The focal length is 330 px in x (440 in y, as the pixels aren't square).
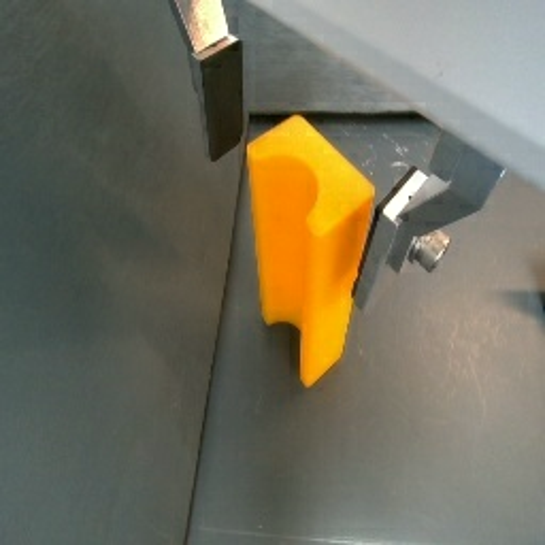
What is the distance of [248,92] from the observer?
1.000ft

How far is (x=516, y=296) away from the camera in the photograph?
0.703 ft

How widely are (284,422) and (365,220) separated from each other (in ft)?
0.333

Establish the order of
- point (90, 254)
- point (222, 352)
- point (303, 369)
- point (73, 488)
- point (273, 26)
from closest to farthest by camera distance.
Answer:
point (73, 488) < point (90, 254) < point (303, 369) < point (222, 352) < point (273, 26)

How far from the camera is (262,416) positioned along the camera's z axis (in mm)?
188

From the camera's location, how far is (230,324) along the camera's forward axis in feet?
0.710

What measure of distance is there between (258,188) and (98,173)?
9.1 cm

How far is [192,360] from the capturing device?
0.186 meters

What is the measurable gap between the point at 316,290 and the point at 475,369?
12.3 cm

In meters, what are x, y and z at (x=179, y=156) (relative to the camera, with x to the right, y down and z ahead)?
(-0.058, -0.059, 0.223)

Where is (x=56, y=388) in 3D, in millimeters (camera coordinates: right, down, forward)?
(-85, 35, 134)

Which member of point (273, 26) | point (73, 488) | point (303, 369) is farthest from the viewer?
point (273, 26)

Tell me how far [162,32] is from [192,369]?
188mm

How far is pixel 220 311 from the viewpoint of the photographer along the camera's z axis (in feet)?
0.699

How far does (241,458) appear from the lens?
17.8cm

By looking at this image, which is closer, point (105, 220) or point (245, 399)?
point (105, 220)

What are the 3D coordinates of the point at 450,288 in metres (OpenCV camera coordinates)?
(0.122, 0.007, 0.220)

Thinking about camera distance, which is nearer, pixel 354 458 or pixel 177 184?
pixel 354 458

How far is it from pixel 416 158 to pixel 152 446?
256mm

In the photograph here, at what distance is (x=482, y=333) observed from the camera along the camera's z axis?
20.4 cm

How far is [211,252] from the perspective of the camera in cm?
22.0

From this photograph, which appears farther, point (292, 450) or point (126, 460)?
point (292, 450)

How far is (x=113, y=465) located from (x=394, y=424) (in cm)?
14.2
